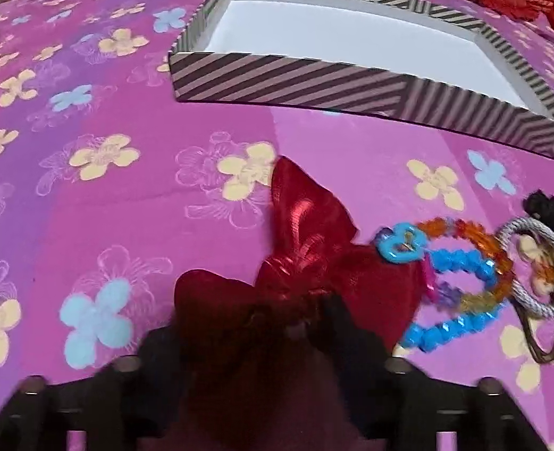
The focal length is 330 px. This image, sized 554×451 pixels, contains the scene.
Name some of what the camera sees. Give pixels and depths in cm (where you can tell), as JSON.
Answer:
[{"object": "red satin hair bow", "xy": [308, 244], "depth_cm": 12.2}, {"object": "magenta sheet", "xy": [78, 208], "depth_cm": 15.0}, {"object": "silver rope hair tie", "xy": [540, 271]}, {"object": "striped box", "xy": [365, 90], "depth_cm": 18.5}]

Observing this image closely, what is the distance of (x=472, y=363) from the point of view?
11.7 centimetres

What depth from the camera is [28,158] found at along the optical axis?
16.8cm

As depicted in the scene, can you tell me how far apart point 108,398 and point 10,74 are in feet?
1.214

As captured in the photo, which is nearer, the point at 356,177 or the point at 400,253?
the point at 400,253

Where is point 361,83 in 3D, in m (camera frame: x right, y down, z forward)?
(0.052, -0.085, 0.180)

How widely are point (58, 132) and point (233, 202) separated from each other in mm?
142

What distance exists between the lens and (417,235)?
0.127 m

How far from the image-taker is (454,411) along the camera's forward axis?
6.3cm

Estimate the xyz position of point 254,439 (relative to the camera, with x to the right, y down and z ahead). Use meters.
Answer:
(-0.007, 0.076, 0.099)

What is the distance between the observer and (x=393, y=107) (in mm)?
194

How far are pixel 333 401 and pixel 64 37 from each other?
43.7 centimetres

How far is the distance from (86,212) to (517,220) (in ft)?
0.768

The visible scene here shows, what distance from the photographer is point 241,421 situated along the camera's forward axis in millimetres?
103

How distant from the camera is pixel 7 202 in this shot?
14.9cm

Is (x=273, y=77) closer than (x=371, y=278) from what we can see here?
No

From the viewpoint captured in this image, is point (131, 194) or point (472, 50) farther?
point (472, 50)

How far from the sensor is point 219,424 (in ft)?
0.333
